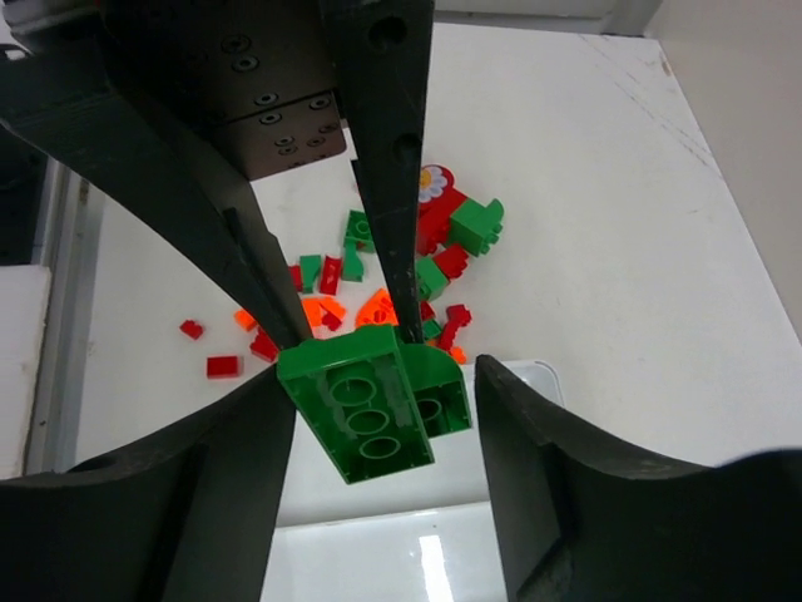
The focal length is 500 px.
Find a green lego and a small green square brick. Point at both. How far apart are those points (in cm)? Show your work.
Green lego: at (478, 226), depth ≈ 45.0 cm
Small green square brick: at (432, 281), depth ≈ 44.3 cm
Difference in the image plane ≈ 6.5 cm
Depth difference = 45.0 - 44.3 = 0.7 cm
Total distance = √(difference in the image plane² + depth difference²) = √(6.5² + 0.7²) = 6.5 cm
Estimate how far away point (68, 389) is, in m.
0.38
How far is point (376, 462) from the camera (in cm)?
16.8
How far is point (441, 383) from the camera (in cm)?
15.5
